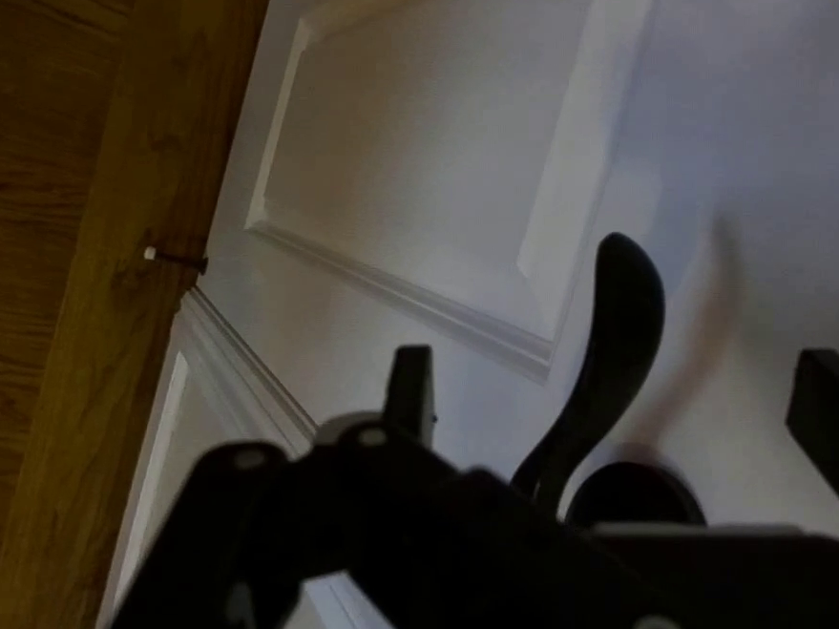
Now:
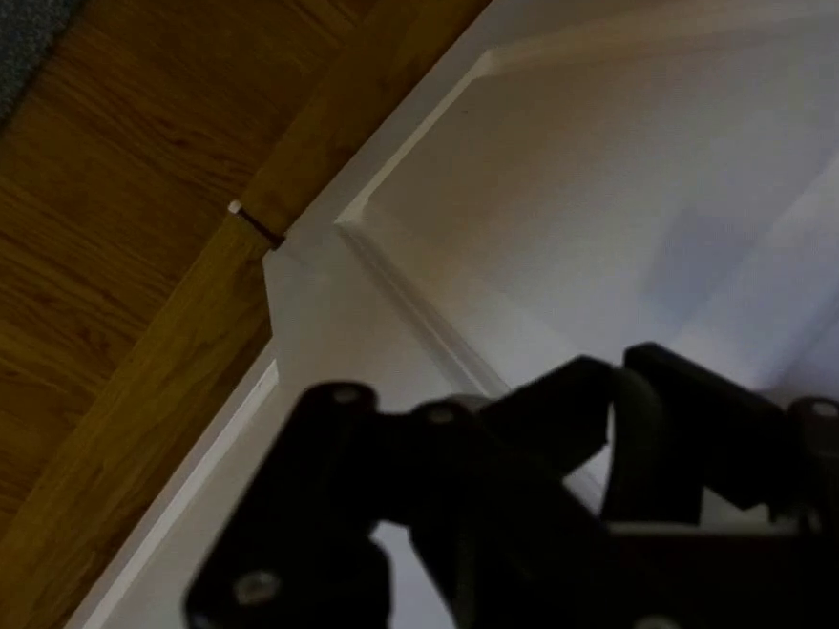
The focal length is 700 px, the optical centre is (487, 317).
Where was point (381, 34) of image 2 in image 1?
[156, 16]
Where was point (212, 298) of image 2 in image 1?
[96, 322]
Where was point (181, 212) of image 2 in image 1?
[31, 252]
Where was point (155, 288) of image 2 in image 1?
[36, 333]
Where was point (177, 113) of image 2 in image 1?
out of view
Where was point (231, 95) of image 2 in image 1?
[32, 124]
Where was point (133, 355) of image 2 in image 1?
[42, 402]
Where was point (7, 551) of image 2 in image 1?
out of view
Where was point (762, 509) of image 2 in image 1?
on the gripper
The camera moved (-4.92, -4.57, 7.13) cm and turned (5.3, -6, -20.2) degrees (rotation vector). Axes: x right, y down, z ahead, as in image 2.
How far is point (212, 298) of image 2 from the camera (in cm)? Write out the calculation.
Match in image 1: (96, 322)
Lens distortion: small
Without the rotation = (96, 322) rotated by (-5.3, 6, 20.2) degrees = (197, 268)
Disparity in y = 268 - 298 = -30 px
Pixels from centre = 268 - 317 = -49 px
Depth = (focal length · move down - pixels from centre · move ahead) / disparity = (700 · (-4.57) - (-49) · 7.13) / (-30) = (-3199 - (-349.37)) / (-30) = -2849.63 / (-30) = 95.0 cm
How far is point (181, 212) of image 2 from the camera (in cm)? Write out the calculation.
Match in image 1: (31, 252)
Lens distortion: small
Without the rotation = (31, 252) rotated by (-5.3, 6, 20.2) degrees = (168, 187)
Disparity in y = 187 - 212 = -25 px
Pixels from centre = 187 - 317 = -130 px
Depth = (focal length · move down - pixels from centre · move ahead) / disparity = (700 · (-4.57) - (-130) · 7.13) / (-25) = (-3199 - (-926.9)) / (-25) = -2272.1 / (-25) = 90.9 cm
